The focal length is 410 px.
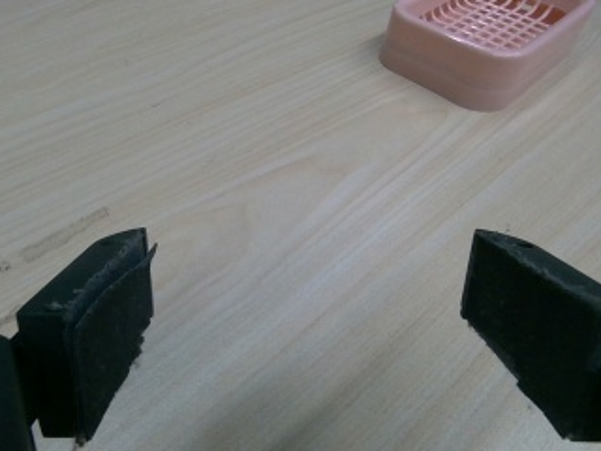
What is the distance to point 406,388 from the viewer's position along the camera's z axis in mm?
145

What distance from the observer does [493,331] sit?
8.9cm

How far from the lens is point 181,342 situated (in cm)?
14.7

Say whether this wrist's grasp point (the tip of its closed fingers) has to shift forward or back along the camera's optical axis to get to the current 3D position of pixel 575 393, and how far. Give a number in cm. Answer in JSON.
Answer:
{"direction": "back", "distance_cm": 4.3}

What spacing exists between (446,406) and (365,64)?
0.683 ft

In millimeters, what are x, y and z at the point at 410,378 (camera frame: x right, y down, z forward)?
(39, 54, 147)

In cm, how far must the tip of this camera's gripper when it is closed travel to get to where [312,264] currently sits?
5.9

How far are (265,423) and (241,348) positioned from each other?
2.7cm

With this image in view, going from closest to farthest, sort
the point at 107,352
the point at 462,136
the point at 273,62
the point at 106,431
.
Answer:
the point at 107,352 < the point at 106,431 < the point at 462,136 < the point at 273,62

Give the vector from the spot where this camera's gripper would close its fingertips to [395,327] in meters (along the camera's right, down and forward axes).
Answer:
(0.034, 0.031, 0.044)

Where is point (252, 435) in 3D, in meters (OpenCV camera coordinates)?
(-0.016, 0.068, 0.131)

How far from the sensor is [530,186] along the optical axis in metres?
0.209

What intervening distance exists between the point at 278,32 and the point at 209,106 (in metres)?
0.094

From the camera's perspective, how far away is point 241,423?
133 mm

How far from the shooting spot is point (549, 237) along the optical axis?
19.0 centimetres

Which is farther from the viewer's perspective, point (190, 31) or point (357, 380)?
point (190, 31)

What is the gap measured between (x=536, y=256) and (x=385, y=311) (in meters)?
0.085

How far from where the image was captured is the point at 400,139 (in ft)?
0.735

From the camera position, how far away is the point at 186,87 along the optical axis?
0.240 m

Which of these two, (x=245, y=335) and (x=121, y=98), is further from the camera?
(x=121, y=98)

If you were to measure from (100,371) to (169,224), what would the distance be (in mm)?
113

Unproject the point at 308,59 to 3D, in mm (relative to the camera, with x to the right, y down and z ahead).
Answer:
(5, -108, 266)

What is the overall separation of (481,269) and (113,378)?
0.079 meters

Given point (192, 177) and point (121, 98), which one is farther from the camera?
point (121, 98)

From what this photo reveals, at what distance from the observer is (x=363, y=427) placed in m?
0.136

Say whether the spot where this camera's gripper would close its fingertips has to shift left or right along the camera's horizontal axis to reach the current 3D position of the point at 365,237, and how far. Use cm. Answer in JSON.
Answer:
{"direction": "right", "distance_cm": 2.7}

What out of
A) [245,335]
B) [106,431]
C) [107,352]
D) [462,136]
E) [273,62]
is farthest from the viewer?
[273,62]
